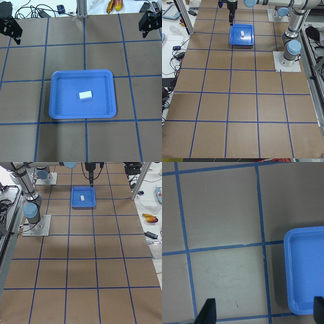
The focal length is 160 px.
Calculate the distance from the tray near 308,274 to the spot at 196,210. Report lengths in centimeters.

40.3 centimeters

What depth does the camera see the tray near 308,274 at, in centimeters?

49.6 centimeters

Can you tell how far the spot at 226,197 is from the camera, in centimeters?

48.9 centimeters

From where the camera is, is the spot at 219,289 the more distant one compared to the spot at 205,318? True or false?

true

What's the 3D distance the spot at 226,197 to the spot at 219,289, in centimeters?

29.0 centimeters

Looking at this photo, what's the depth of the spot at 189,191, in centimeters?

49.4 centimeters

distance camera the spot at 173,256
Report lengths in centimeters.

51.7 centimeters

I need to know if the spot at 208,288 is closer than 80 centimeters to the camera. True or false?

true

